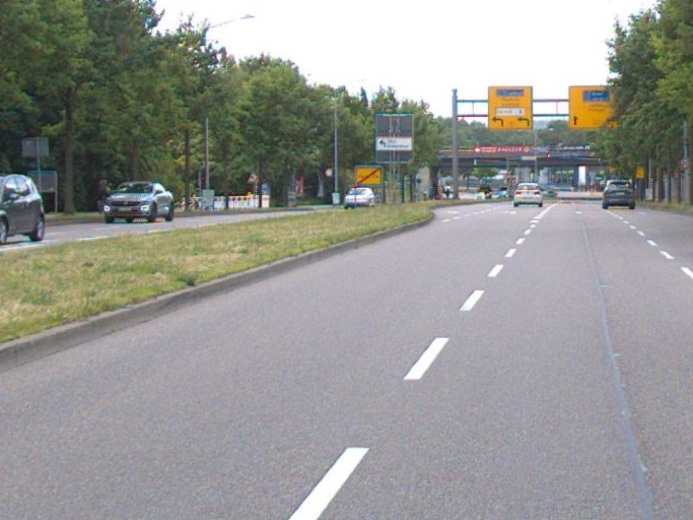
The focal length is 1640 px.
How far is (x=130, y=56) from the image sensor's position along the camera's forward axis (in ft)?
212

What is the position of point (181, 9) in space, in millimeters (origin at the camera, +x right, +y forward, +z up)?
(-7629, 78176, 11141)

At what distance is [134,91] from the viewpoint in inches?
2935

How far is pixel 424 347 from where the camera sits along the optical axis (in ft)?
46.1

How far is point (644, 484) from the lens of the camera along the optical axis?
7.97 metres

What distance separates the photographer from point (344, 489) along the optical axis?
8.08 m

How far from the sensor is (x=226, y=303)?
61.8 ft

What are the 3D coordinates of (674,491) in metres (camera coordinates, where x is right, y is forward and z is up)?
(1.54, 7.68, -1.05)

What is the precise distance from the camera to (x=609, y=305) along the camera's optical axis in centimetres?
1857

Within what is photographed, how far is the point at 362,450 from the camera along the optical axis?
29.5 ft

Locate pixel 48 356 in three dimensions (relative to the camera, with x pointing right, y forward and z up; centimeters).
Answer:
(-231, 1345, -72)

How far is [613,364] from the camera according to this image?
1286cm
